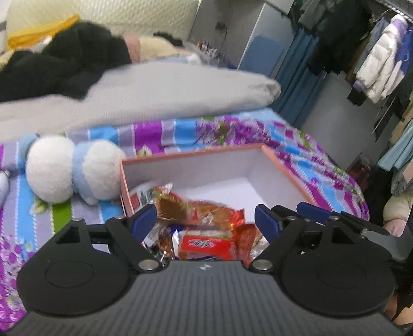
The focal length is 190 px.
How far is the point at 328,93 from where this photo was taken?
189.4 cm

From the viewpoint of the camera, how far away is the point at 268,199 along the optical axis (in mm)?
471

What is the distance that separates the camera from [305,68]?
1.931 m

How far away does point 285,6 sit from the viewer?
142.2 centimetres

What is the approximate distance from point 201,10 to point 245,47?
61.4cm

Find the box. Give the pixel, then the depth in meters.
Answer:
[281, 170], 0.426 meters

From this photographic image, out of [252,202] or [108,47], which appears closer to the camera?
[252,202]

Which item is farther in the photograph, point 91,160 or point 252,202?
point 252,202

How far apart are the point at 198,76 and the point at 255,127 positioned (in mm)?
367

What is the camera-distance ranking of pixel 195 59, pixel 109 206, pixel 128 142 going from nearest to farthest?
pixel 109 206, pixel 128 142, pixel 195 59

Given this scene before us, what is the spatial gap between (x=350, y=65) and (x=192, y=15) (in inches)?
61.25

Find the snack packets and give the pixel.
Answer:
[206,227]

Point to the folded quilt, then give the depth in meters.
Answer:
(160,93), 0.618 meters

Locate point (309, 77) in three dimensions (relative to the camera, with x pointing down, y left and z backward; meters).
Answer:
(-1.029, -1.237, -1.934)

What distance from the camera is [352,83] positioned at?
1085 millimetres

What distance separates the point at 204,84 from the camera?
77.3 cm

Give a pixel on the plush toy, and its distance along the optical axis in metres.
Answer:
(72, 170), 0.292 metres

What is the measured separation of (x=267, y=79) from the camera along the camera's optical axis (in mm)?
1015

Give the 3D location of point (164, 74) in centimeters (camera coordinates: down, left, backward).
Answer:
(-37.0, 17.5, -74.3)

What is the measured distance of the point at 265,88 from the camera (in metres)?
0.982

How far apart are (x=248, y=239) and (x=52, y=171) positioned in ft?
1.225

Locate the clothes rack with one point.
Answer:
[374, 57]

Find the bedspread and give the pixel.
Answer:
[296, 144]
